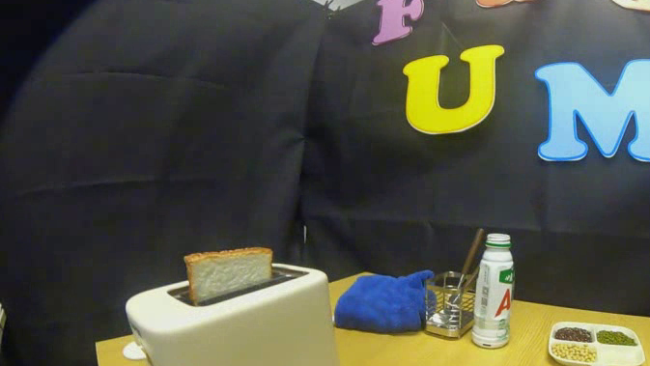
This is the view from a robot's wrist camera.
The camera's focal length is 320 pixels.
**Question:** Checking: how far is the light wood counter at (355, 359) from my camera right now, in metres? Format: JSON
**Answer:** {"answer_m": 0.397}

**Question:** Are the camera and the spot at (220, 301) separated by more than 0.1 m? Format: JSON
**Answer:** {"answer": true}

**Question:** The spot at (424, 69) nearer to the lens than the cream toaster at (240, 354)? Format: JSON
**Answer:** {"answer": false}

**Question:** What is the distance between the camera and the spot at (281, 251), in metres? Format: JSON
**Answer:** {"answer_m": 1.148}

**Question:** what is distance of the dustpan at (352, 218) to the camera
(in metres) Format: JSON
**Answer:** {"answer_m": null}

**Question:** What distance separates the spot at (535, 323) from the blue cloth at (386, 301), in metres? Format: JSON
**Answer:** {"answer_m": 0.293}

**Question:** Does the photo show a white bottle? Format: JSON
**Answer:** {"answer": true}

